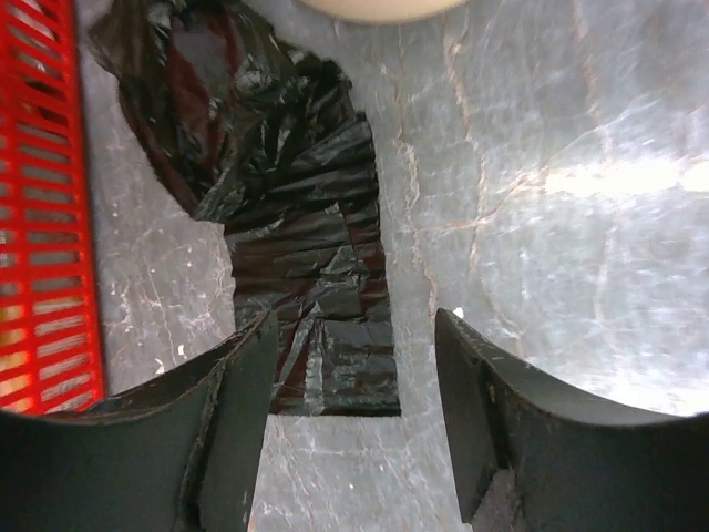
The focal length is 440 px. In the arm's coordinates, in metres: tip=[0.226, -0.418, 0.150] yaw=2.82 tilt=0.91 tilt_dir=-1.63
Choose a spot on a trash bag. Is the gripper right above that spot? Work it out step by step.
Trash bag: pixel (247, 124)
Where the gripper would land: (422, 300)
Offset right in the picture ≈ -0.074 m
Offset up in the picture ≈ 0.092 m
Picture right, in the arm's axes = (cos(yaw), sin(yaw)) = (cos(2.82), sin(2.82)) = (-0.949, 0.316)
Picture up, in the arm's axes = (-sin(yaw), cos(yaw)) = (-0.316, -0.949)
Move = offset right · picture right + offset up · picture up = -0.074 · (-0.949, 0.316) + 0.092 · (-0.316, -0.949) = (0.041, -0.111) m
Goal = tip + move = (0.226, -0.418) + (0.041, -0.111) = (0.267, -0.529) m
Distance to move = √(0.041² + (-0.111)²) = 0.118 m
Lined up (within 0.02 m)? 0.118 ≥ 0.02, so no
